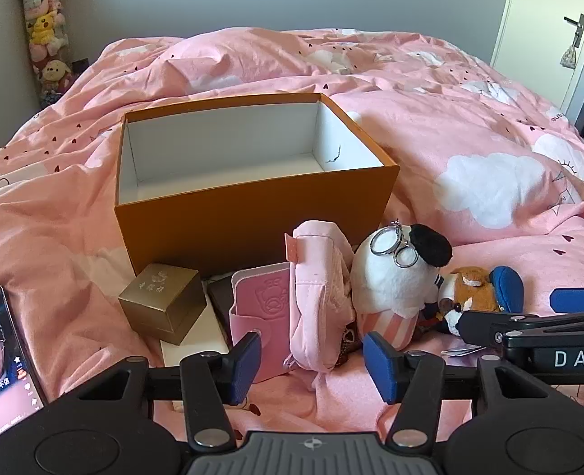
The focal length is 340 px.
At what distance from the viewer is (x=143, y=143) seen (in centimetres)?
41.0

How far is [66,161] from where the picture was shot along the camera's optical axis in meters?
0.47

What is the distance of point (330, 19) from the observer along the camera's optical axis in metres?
1.85

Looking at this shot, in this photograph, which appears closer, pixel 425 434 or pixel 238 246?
pixel 425 434

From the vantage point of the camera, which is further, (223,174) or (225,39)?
(225,39)

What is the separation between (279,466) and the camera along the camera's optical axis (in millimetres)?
50

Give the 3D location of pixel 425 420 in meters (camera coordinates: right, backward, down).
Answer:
(0.029, -0.061, 0.040)

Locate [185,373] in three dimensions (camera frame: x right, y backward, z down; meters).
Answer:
(-0.030, -0.085, 0.037)

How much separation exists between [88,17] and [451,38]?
2.50 meters

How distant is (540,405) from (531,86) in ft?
8.61

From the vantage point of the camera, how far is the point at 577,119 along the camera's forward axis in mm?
1453

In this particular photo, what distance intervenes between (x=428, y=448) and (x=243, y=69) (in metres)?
0.81

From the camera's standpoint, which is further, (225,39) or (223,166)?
(225,39)

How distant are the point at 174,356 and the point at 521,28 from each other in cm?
285.3

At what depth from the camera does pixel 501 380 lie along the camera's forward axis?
0.07 metres

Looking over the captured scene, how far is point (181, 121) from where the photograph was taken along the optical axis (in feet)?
1.35

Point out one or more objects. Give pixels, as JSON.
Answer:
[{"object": "orange box", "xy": [257, 224]}, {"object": "pink bed", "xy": [514, 147]}]

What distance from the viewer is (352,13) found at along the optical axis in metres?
1.84
